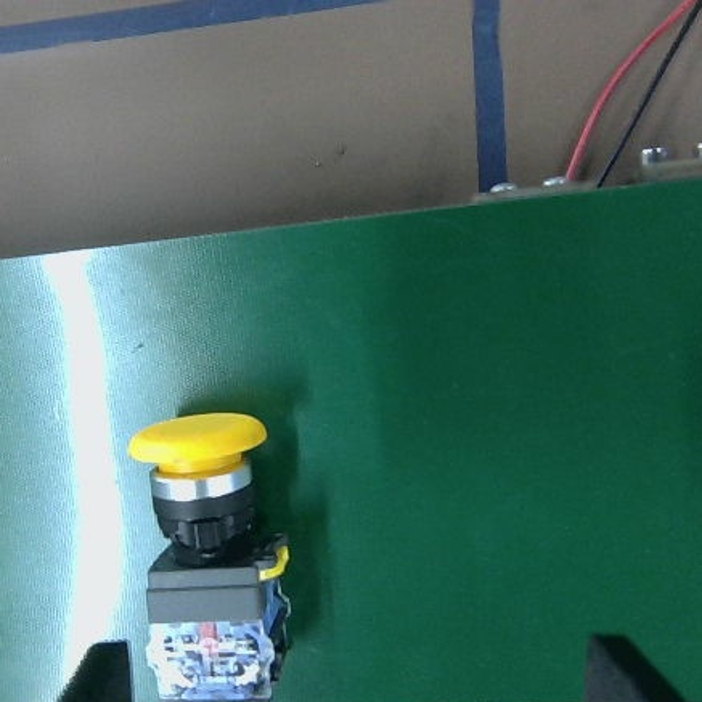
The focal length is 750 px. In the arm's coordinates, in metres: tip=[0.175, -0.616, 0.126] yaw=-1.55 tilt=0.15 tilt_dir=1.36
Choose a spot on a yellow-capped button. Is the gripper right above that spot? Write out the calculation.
Yellow-capped button: pixel (193, 445)
Going straight down, the gripper lands at: (370, 556)
Gap right in the image ≈ -0.046 m
Gap up in the image ≈ 0.039 m
Image right, in the arm's axes = (cos(yaw), sin(yaw)) = (cos(-1.55), sin(-1.55)) = (0.021, -1.000)
Image up, in the arm's axes = (-sin(yaw), cos(yaw)) = (1.000, 0.021)
Move = gap right × image right + gap up × image up = -0.046 × (0.021, -1.000) + 0.039 × (1.000, 0.021) = (0.038, 0.047) m
New position = tip + move = (0.175, -0.616) + (0.038, 0.047) = (0.213, -0.569) m
Distance to move = √(0.038² + 0.047²) = 0.060 m
Lined up (within 0.02 m)? 0.060 ≥ 0.02, so no
